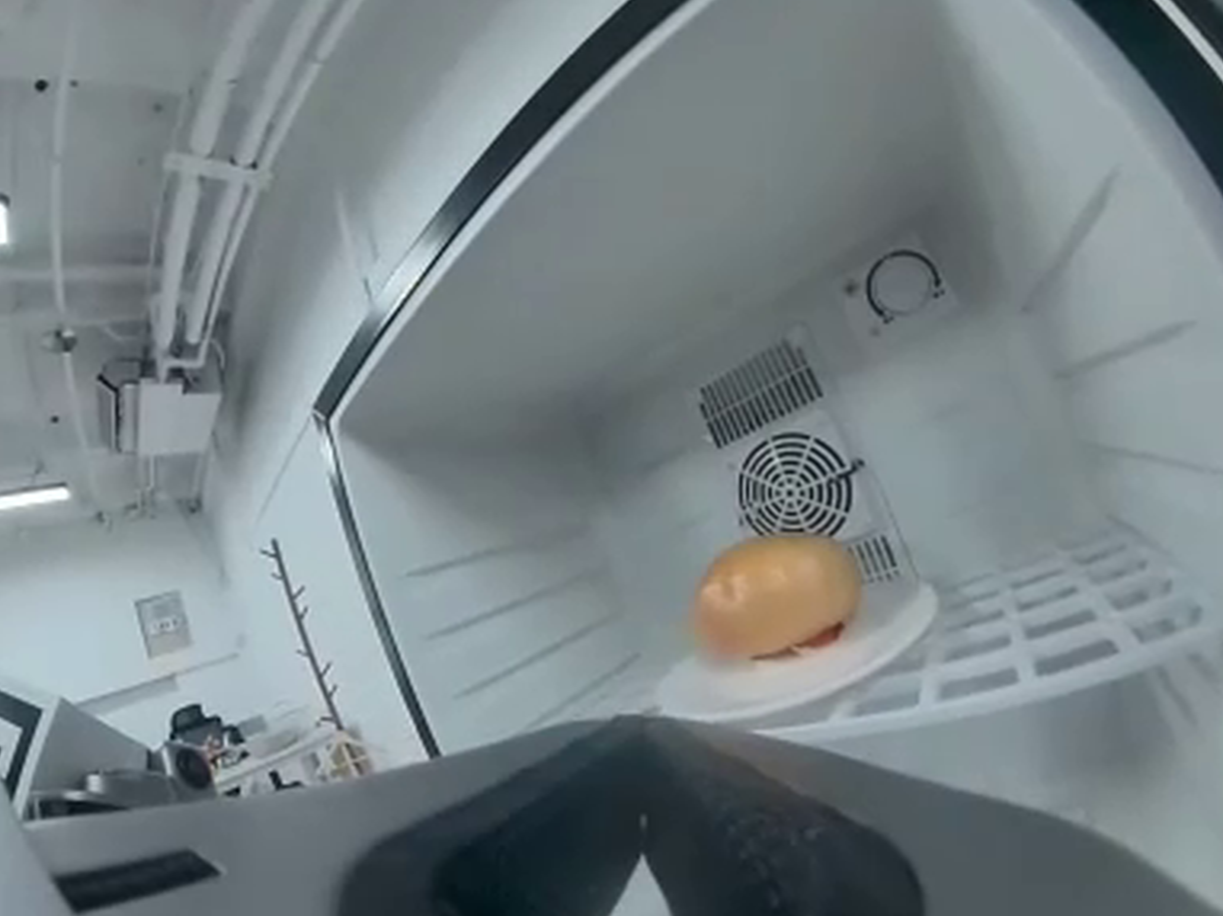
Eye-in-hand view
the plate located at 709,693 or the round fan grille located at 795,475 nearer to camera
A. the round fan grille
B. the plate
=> B
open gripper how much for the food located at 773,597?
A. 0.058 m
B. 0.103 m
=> A
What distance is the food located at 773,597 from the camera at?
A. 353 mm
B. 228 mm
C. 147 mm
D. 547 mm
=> B
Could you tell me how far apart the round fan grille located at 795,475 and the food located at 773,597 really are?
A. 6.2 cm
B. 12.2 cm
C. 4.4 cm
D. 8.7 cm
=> B
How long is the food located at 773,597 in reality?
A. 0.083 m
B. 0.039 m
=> A
